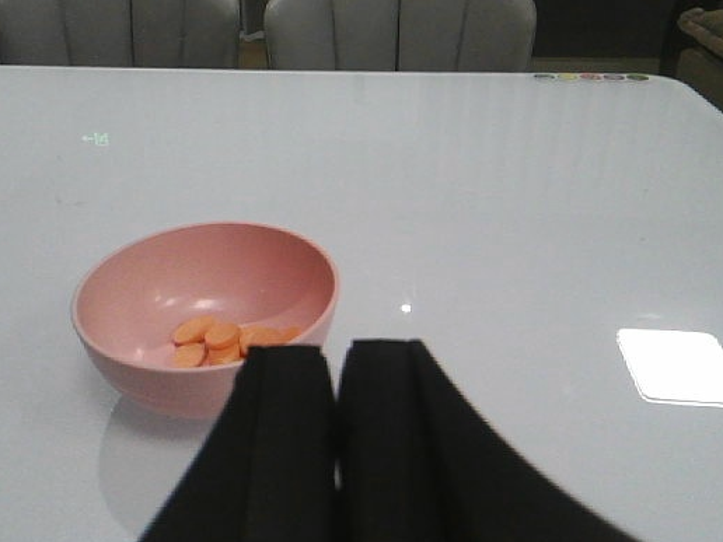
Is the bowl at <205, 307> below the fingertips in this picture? no
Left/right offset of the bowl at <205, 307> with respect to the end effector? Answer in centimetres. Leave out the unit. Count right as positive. -7.5
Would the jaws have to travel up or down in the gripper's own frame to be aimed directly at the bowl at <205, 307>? down
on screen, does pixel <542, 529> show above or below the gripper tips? below
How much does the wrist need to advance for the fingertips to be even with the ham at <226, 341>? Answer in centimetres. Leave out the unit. 22.5
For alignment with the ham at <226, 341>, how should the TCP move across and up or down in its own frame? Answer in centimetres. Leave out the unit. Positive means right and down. -5.5, 12.8
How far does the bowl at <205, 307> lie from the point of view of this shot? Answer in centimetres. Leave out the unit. 41.9
